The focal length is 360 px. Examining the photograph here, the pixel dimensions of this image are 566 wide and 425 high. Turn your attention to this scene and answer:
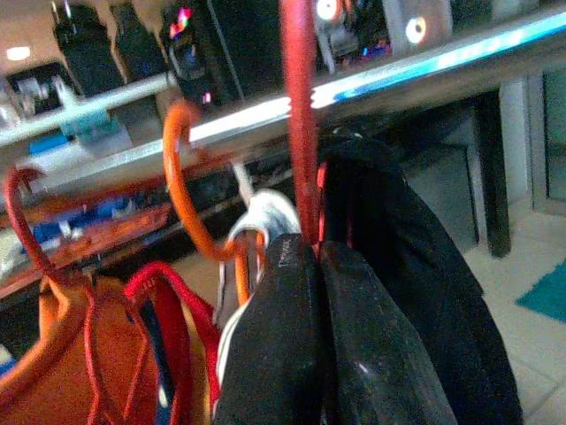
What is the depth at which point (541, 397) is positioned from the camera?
2.714ft

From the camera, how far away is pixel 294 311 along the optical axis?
65 mm

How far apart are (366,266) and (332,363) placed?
0.024 m

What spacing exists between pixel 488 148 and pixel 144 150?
3.539ft

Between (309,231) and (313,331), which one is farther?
(309,231)

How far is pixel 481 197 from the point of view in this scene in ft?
3.629

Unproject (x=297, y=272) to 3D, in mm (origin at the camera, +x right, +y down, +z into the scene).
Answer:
(3, 12, 75)

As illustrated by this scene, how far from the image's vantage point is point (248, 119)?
12.7 centimetres

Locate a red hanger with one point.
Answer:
(301, 133)

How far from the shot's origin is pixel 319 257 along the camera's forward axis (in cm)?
8.5

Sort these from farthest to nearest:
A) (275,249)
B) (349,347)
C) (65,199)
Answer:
(65,199)
(275,249)
(349,347)

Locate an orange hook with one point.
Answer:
(187,196)

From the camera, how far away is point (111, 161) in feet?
0.503

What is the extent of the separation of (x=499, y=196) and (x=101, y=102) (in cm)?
117.5

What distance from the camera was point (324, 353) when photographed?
0.200 ft

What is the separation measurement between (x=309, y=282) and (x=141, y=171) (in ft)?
0.342

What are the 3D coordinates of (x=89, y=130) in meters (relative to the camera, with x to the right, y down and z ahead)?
(-0.548, -0.230, 1.003)

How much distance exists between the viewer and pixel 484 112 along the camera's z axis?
3.166 feet

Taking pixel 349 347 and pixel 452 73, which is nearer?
pixel 349 347
